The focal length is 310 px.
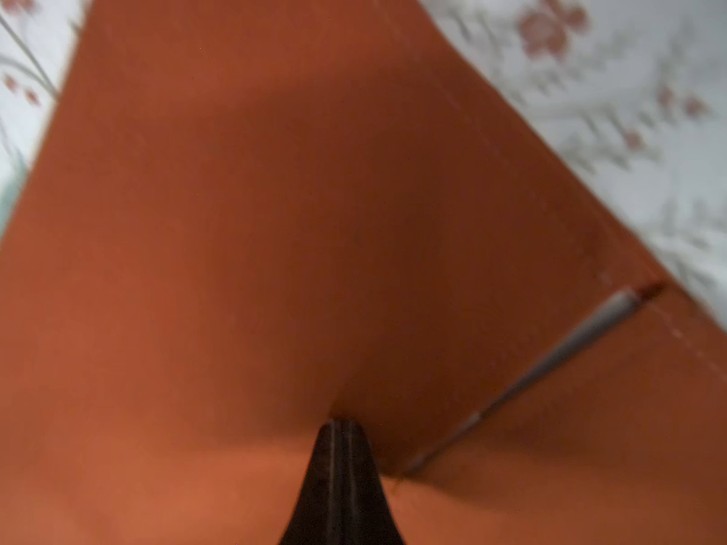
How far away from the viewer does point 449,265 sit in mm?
86

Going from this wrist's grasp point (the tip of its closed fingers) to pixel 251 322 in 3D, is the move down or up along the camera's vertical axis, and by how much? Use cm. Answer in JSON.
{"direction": "up", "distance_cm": 3.5}

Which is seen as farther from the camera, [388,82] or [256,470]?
[256,470]

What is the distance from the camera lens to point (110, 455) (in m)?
0.107

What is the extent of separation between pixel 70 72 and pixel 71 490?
0.135m

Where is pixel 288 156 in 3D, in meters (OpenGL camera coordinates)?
(-0.020, 0.029, -0.080)

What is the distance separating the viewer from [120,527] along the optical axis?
11.4 cm

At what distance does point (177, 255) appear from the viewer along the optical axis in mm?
89

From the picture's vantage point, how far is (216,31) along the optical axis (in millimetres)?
73

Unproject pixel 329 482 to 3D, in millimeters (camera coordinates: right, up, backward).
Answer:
(-8, -44, -69)

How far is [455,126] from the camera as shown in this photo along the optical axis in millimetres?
77

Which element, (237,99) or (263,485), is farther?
(263,485)

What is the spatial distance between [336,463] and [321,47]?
0.095 metres

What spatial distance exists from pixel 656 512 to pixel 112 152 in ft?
0.622

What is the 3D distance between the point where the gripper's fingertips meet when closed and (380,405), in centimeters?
1.4

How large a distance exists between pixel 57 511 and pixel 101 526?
0.017 m

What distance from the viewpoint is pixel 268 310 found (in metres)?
0.092

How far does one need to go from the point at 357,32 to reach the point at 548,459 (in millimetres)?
125

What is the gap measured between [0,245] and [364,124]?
123 mm

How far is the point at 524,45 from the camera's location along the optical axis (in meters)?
0.075

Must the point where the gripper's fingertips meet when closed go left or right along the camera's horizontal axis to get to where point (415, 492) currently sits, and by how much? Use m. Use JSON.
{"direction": "right", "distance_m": 0.022}

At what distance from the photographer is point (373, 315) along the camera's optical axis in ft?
0.298

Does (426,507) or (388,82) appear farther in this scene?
(426,507)

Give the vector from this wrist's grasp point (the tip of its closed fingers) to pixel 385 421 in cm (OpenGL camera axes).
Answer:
(1.1, 0.5, -0.3)

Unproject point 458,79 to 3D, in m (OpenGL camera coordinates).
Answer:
(0.023, 0.043, -0.074)
